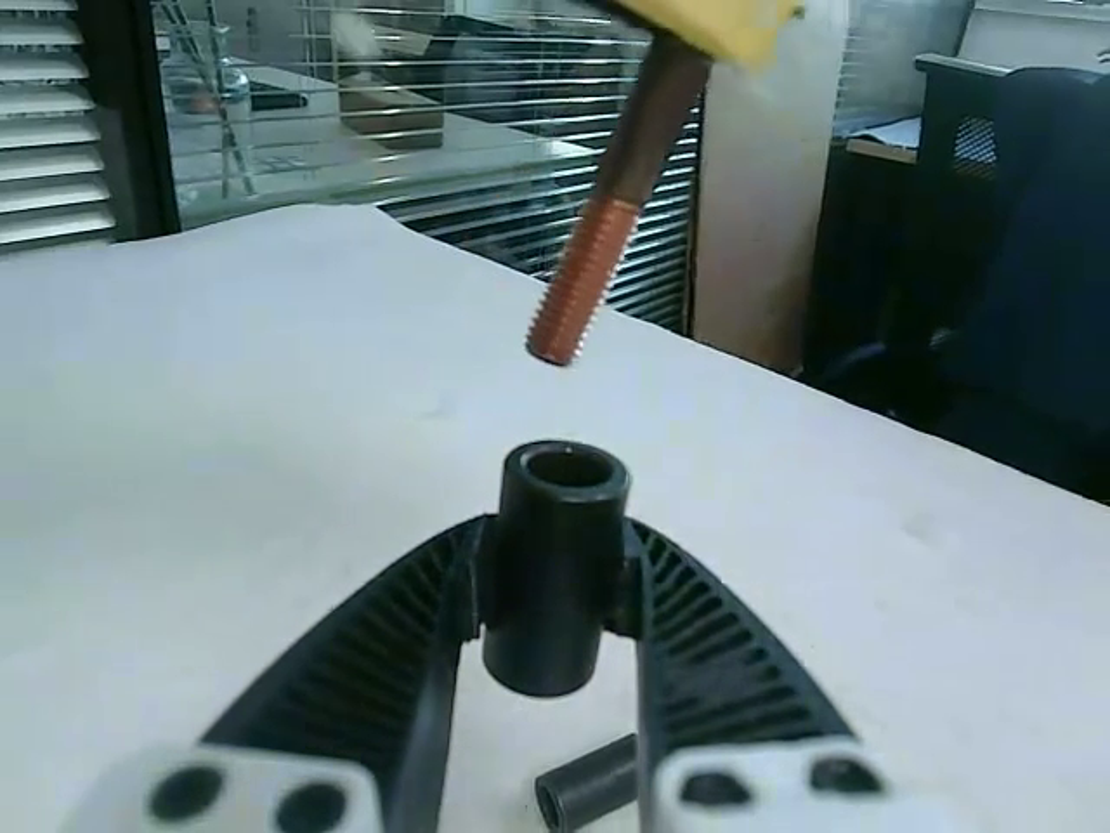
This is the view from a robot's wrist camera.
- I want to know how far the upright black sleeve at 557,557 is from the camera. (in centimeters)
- 11.9 cm.
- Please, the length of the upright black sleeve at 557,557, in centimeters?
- 4.2 cm.
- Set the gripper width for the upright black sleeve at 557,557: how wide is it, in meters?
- 0.023 m.
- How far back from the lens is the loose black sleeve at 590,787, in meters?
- 0.231 m.
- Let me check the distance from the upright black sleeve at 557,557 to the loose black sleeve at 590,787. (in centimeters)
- 14.2 cm.
